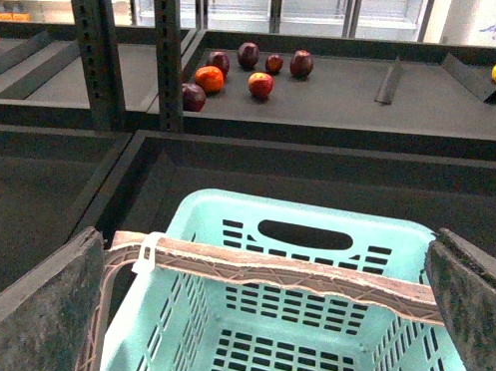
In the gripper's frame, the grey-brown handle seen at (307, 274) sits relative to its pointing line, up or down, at 112mm down.
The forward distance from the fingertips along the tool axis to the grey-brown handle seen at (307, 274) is 94mm.
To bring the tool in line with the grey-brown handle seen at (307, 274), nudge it right.
